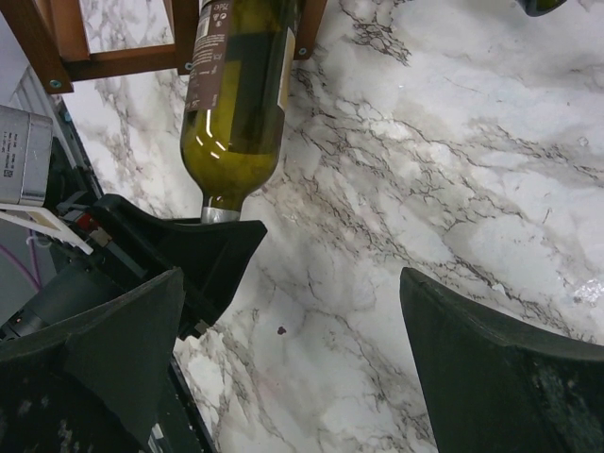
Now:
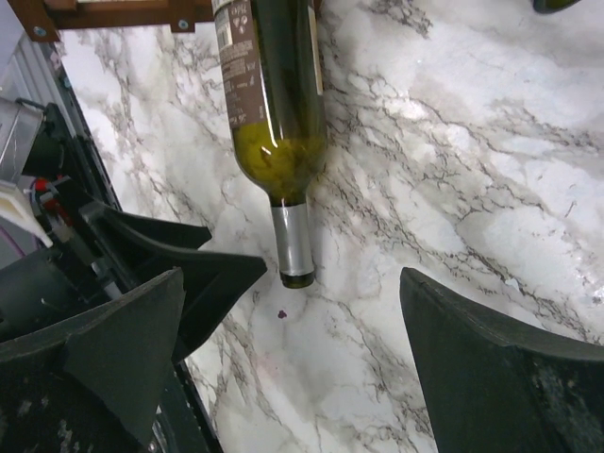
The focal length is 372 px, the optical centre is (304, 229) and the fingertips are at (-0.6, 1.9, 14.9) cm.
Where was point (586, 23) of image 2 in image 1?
[547, 48]
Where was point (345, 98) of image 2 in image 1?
[334, 122]
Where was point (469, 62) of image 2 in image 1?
[446, 86]
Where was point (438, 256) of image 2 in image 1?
[428, 266]
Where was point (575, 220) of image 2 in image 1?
[551, 226]
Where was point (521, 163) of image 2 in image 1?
[499, 176]
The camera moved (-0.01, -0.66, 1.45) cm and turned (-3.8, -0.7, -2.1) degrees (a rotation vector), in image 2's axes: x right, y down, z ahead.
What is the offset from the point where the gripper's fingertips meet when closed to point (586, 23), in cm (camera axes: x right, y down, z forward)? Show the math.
Same point in image 1: (547, 48)
Lens distortion: small
With the camera's turn undone = (547, 48) rotated by (3.8, 0.7, 2.1) degrees = (569, 24)
Parallax in x = 569 - 586 = -17 px
Pixels from centre = 569 - 304 = 265 px
Depth = (focal length * move right - pixels from centre * move ahead) / parallax = (372 * (-0.01) - 265 * 1.45) / (-17) = (-3.72 - 384.25) / (-17) = -387.97 / (-17) = 22.8 cm
Right of the camera: about 17.5 cm
Down from the camera: about -12.8 cm
From the fingertips = (right, down, depth) - fingertips = (17.5, -12.8, 22.8) - (-0.6, 1.9, 14.9) = (18.1, -14.7, 7.9) cm
Between the fingers? no
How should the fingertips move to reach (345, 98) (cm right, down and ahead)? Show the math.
Same point in image 1: (334, 122)
Lens distortion: small
With the camera's turn undone = (334, 122) rotated by (3.8, 0.7, 2.1) degrees = (344, 96)
Parallax in y = 96 - 98 = -2 px, too small to triangulate
Estimated depth: about 31.3 cm
Right of the camera = (x - centre x) * depth / focal length = (345 - 304) * 31.3 / 372 = 3.4 cm
Down from the camera = (y - centre y) * depth / focal length = (98 - 229) * 31.3 / 372 = -11.0 cm
From the fingertips = (right, down, depth) - fingertips = (3.4, -11.0, 31.3) - (-0.6, 1.9, 14.9) = (4.0, -12.9, 16.4) cm
Between the fingers? no
